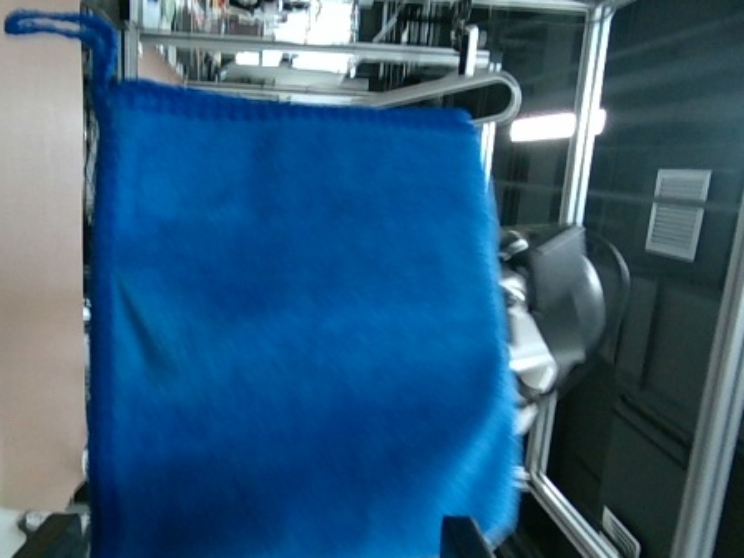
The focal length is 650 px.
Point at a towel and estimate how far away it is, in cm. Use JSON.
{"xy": [303, 399], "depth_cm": 15.8}
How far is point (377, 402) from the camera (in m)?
0.162
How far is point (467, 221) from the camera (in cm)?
18.1
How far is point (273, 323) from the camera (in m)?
0.159
